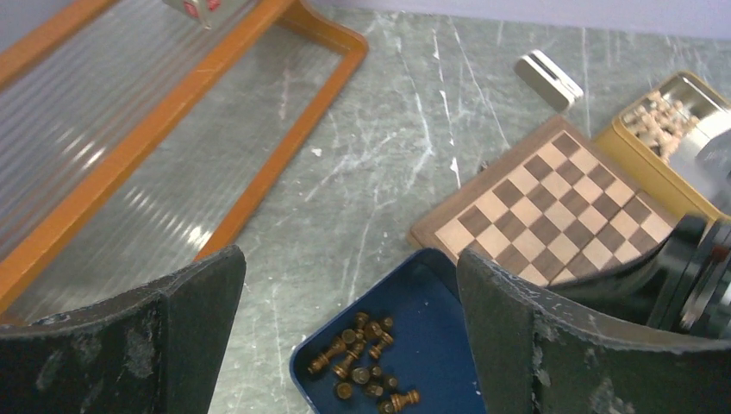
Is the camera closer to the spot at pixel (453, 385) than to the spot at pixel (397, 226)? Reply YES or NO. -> YES
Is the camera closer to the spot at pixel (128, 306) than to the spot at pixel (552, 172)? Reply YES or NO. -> YES
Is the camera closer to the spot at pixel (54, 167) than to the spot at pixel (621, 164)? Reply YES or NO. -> YES
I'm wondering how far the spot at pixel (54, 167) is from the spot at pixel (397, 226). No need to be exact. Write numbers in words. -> thirty-two centimetres
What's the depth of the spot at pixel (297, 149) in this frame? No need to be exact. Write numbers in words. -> forty-seven centimetres
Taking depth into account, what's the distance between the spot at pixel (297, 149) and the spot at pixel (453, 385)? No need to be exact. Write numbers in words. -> thirty-two centimetres
